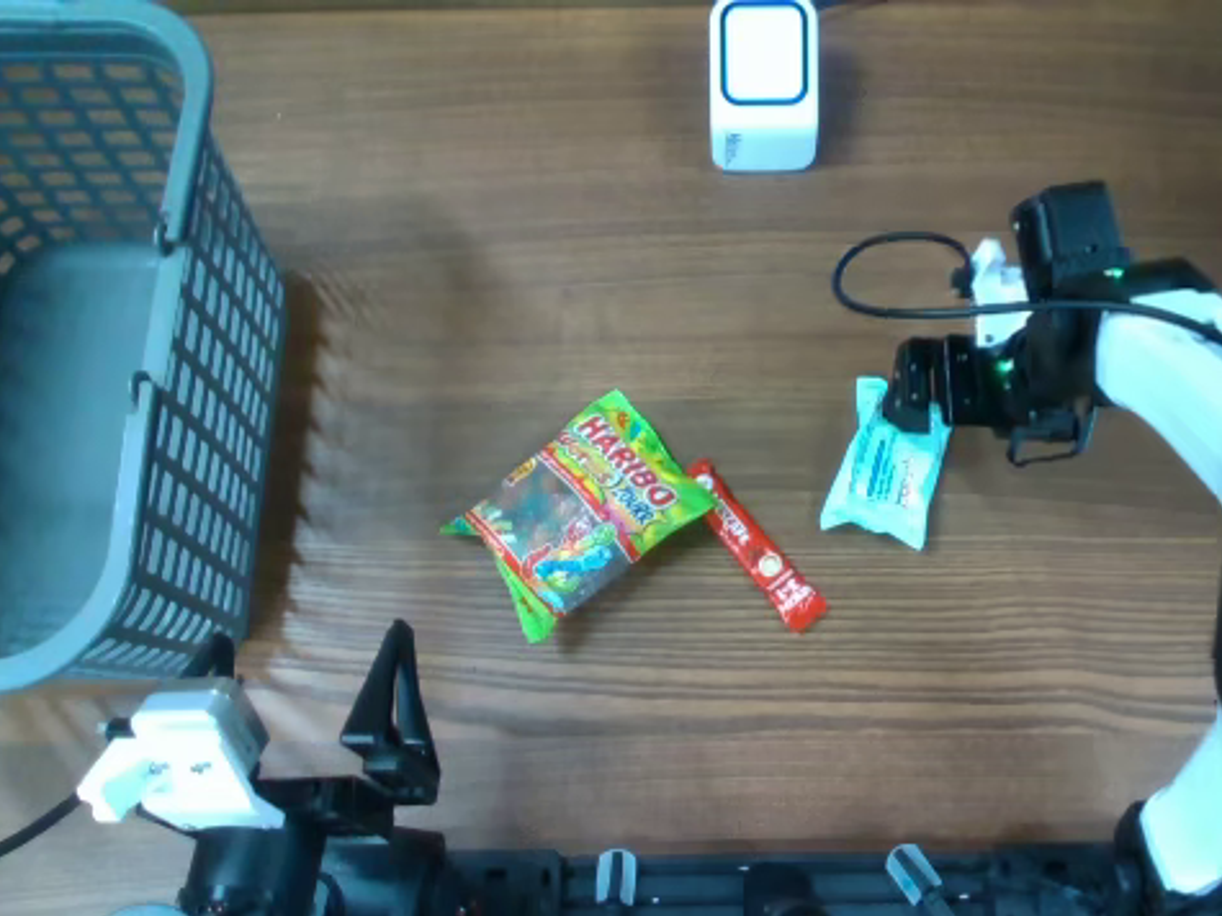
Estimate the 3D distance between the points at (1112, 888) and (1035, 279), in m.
0.38
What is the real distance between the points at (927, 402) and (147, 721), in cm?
52.1
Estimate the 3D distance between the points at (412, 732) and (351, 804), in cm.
5.7
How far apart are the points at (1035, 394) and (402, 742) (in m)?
0.46
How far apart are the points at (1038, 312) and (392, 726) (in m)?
0.43
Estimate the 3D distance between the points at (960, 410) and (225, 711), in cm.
49.5
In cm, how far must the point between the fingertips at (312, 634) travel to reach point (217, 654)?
4.9
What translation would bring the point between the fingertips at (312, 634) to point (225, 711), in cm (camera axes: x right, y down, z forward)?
-4.6, 4.0, 0.2
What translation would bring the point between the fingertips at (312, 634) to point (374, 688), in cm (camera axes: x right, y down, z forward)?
4.7, 1.8, -5.2
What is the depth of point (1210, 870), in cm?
63.3
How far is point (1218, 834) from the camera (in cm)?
60.2
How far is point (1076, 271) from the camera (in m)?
0.72
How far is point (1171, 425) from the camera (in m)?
0.59
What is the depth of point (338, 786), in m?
0.53
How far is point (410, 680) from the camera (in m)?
0.59
